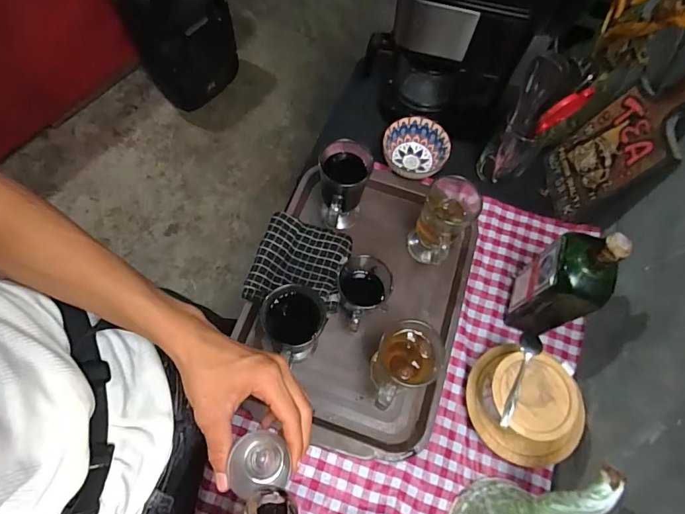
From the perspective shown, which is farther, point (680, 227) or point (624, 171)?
point (624, 171)

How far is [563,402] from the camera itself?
484 mm

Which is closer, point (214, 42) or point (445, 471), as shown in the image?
point (445, 471)

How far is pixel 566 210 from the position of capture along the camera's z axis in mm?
675

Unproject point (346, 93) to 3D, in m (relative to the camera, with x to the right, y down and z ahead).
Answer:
(0.008, -0.312, 0.796)

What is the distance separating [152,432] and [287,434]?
14.6 cm

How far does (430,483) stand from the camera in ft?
1.737

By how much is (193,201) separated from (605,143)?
120.7 centimetres

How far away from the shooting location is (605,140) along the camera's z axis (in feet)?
2.041

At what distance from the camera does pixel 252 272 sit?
23.59 inches

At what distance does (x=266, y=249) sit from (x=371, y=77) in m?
0.375

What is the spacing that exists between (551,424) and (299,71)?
149.9 cm

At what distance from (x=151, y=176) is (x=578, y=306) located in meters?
1.369

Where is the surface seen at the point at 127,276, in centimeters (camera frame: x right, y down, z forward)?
(-17.5, 1.6, 33.6)

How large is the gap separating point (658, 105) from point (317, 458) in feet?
2.112

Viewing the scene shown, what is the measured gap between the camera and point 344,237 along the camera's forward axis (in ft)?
2.090

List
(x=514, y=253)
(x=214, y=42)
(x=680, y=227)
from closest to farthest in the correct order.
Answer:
(x=680, y=227), (x=514, y=253), (x=214, y=42)

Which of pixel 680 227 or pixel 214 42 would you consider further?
pixel 214 42

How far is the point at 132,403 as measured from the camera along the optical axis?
14.62 inches

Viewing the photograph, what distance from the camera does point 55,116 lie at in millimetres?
1329

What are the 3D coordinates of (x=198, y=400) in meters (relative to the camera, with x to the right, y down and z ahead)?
(-0.111, 0.111, 0.318)

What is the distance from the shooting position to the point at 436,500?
526 mm

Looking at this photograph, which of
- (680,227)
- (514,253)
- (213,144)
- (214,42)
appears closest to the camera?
(680,227)
